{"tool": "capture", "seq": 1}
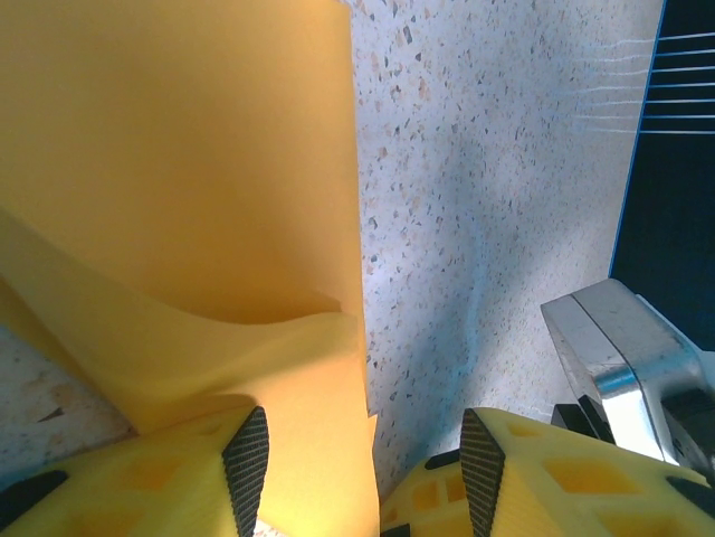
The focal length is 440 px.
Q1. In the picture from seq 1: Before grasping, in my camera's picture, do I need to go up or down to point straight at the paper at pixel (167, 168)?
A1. The answer is up.

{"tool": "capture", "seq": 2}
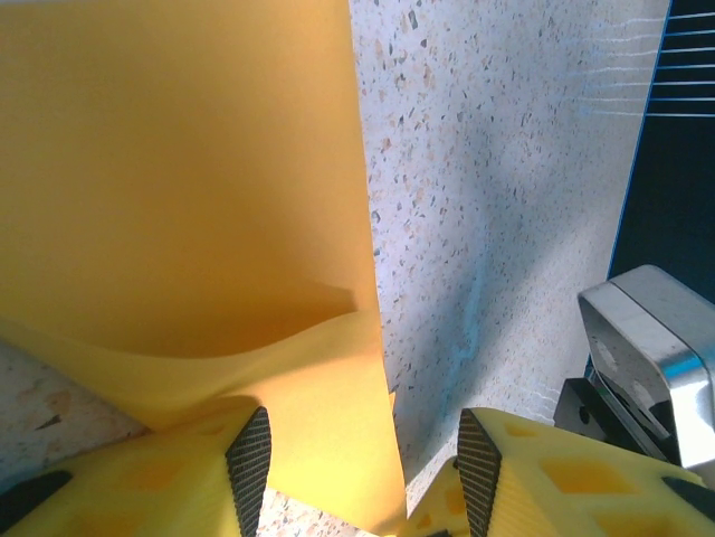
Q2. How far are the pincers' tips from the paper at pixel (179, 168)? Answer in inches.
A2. 2.5 inches from the fingertips.

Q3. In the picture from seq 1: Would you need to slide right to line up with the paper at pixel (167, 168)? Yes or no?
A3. No

